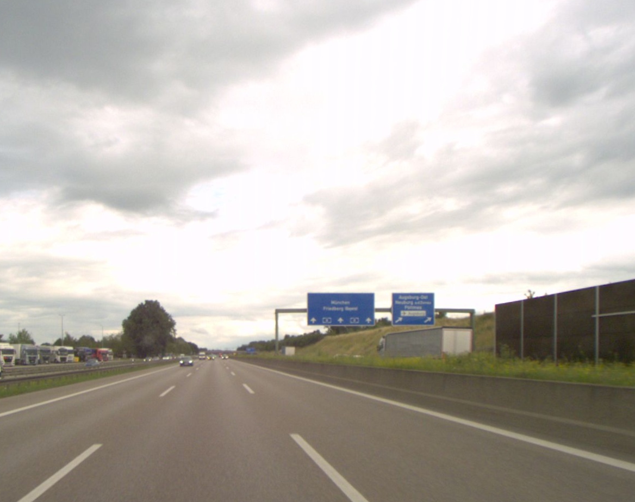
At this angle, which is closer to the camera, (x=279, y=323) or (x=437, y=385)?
(x=437, y=385)

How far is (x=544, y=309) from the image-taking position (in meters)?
53.5

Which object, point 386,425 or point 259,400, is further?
point 259,400

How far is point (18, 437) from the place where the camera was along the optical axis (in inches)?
350

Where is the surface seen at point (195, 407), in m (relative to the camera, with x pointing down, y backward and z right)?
(4.67, -14.17, -3.71)

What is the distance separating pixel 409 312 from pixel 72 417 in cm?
5868

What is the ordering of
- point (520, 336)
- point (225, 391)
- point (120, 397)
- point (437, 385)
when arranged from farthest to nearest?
1. point (520, 336)
2. point (225, 391)
3. point (120, 397)
4. point (437, 385)

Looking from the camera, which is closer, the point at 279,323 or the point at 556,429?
the point at 556,429

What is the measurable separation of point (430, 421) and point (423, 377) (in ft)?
10.5

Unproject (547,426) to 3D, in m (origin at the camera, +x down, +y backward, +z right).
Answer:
(3.08, -9.18, 3.87)

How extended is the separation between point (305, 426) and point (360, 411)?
302cm

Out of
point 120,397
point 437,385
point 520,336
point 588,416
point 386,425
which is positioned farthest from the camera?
point 520,336

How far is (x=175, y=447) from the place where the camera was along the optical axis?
7985 millimetres

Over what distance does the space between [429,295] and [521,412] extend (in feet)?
196

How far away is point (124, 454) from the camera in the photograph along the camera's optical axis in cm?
737

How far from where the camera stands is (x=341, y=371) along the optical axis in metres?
23.2

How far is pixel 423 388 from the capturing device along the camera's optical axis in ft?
46.9

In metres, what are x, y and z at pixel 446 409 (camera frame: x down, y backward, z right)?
(3.93, -12.65, 3.08)

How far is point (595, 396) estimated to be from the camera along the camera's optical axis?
8390mm

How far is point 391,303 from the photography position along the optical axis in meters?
67.4

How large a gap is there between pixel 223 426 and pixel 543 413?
20.1 feet

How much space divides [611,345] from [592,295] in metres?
4.67

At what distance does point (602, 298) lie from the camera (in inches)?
1837
